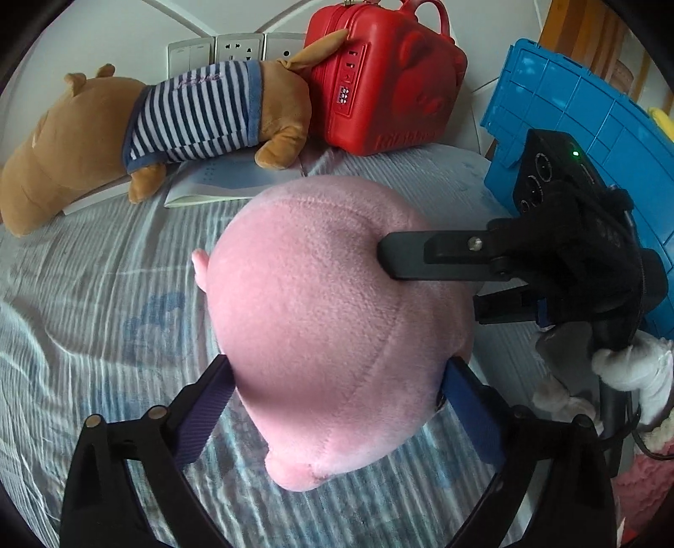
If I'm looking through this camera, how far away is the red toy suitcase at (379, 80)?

About 22.8 centimetres.

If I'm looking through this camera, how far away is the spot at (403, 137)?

About 34.6 centimetres.

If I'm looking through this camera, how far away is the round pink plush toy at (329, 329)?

About 8.8 centimetres.

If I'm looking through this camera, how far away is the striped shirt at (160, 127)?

About 18.7 centimetres.

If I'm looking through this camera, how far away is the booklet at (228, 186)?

About 25.9 centimetres.

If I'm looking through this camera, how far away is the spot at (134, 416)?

About 12.0 centimetres.

